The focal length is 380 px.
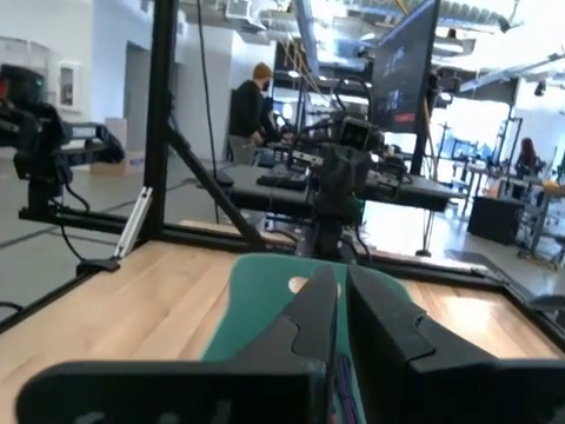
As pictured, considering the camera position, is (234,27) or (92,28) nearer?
(92,28)

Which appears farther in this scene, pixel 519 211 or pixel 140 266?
pixel 519 211

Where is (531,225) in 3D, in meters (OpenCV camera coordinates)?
(2.835, 0.154, 4.152)

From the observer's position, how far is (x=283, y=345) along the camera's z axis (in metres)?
0.062

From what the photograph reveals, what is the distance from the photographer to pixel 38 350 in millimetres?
412

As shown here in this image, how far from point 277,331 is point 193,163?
0.712 meters

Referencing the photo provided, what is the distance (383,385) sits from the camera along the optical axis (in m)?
0.069

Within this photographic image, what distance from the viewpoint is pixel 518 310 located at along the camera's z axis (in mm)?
666

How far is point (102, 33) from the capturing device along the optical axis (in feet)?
15.723

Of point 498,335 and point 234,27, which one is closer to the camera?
point 498,335

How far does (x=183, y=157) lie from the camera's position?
74.7cm

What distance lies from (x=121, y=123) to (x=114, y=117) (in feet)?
0.590

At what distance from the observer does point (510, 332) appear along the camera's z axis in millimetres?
580

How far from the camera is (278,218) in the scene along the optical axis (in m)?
1.133

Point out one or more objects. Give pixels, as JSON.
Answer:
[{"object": "person", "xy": [250, 99]}]

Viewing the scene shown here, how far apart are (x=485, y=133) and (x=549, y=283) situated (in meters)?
2.216

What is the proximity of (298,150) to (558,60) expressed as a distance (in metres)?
5.343

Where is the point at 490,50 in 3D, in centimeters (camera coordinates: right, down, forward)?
(262.3, -204.3, 464.9)
